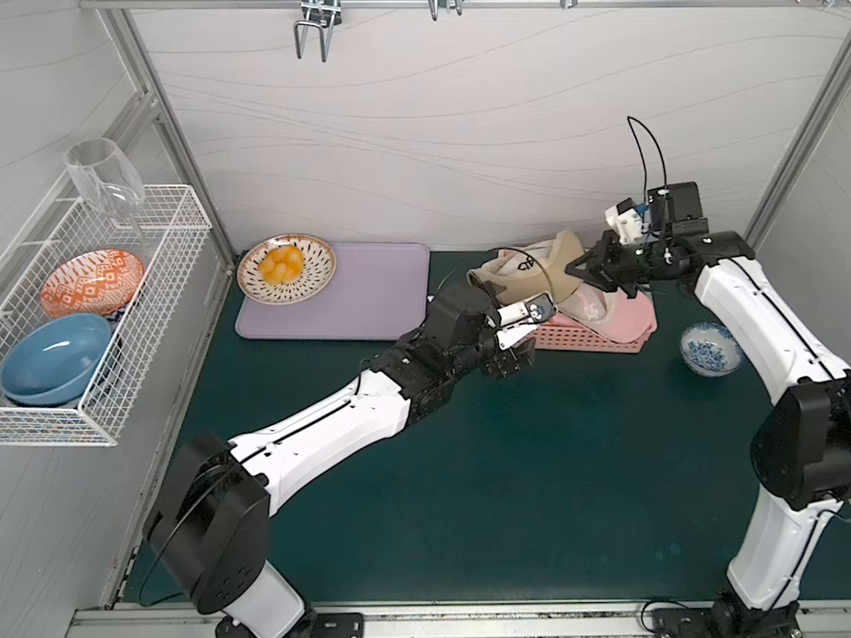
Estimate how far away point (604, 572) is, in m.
0.815
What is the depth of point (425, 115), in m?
0.982
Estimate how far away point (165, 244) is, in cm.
70.0
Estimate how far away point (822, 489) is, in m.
0.523
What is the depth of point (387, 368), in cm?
60.5
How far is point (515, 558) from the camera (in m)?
0.824
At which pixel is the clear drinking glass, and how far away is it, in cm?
(118, 188), 69.9 cm
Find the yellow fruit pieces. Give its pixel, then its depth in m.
(285, 264), 1.159 m
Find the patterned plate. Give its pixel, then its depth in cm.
(278, 271), 114.9 cm
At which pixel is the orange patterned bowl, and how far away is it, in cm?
(103, 281), 72.9 cm
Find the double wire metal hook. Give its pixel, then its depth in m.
(320, 8), 0.794 m
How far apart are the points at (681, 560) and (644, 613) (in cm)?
10.5
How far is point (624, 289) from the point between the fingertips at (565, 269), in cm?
10.6
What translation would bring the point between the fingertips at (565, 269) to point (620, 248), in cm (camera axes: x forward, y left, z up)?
-9.3, -6.1, 2.4
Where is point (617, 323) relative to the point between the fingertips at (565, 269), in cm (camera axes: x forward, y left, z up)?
13.0, -11.9, -9.1
